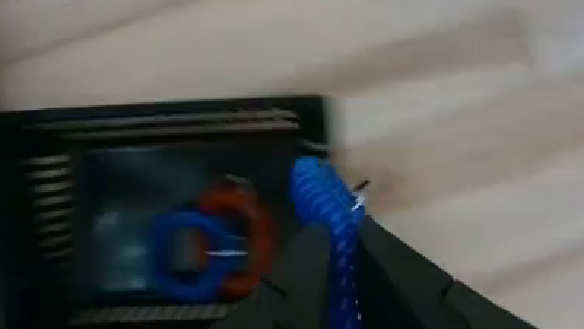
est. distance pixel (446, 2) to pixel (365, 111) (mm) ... 68
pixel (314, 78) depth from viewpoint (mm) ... 241
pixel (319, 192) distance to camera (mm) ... 120
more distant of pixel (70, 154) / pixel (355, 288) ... pixel (70, 154)
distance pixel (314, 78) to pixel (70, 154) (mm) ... 132
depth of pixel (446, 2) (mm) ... 236
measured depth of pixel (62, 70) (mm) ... 248
